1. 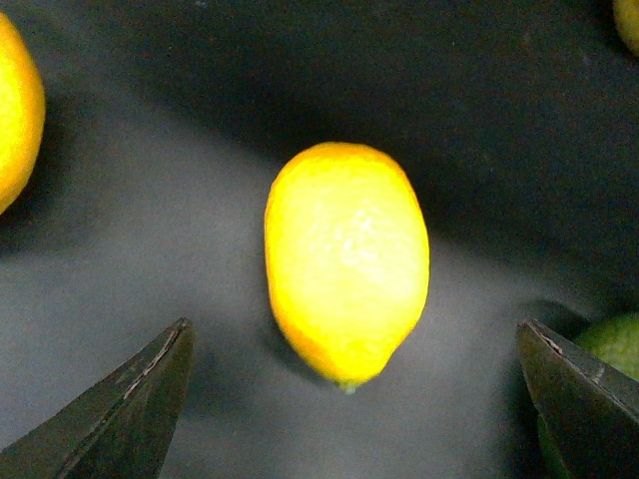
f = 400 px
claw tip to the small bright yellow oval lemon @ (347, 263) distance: 3 cm
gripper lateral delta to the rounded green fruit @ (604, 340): 10 cm to the right
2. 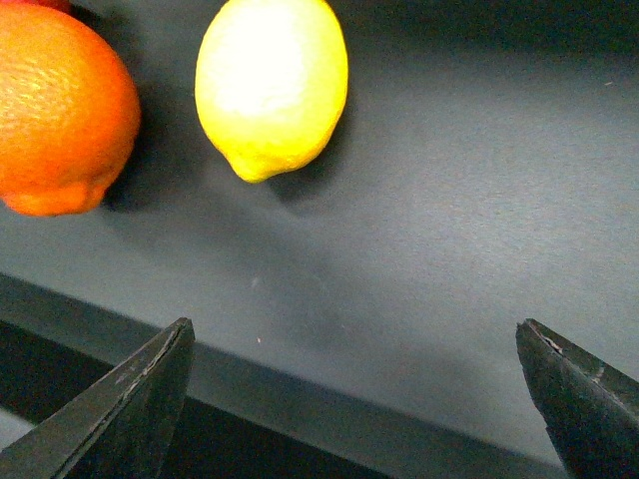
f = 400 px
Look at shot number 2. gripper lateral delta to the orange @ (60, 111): 11 cm to the left
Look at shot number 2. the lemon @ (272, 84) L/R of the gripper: left
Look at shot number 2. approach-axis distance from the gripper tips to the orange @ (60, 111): 9 cm
